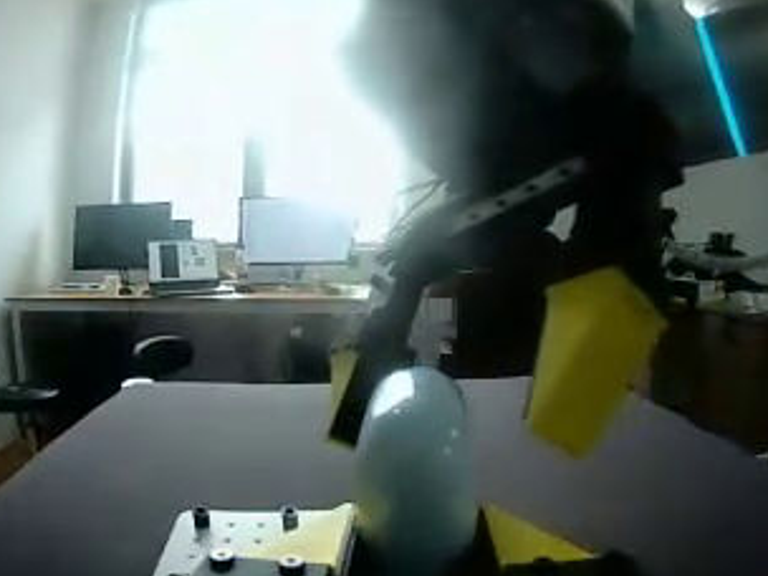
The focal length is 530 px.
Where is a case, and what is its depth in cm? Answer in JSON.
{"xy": [413, 463], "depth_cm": 10.3}
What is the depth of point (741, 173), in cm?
263.9
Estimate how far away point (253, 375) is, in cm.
256.3
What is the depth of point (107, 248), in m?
2.396
